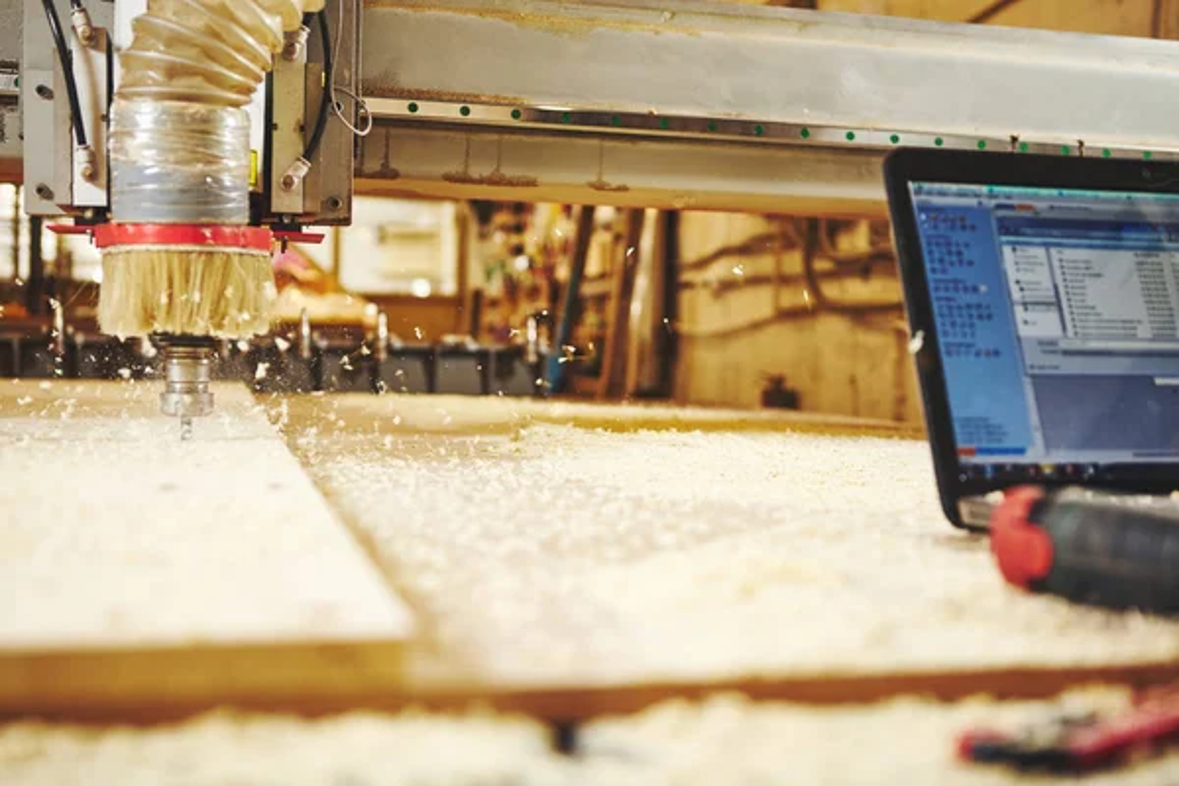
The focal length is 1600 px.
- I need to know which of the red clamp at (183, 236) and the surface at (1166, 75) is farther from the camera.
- the surface at (1166, 75)
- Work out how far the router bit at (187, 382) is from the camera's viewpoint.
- 134 centimetres
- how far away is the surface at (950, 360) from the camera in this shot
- 106 centimetres
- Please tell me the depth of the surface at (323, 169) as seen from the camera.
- 139 centimetres
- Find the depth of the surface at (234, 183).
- 127 centimetres
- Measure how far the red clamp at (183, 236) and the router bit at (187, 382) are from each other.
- 16 centimetres
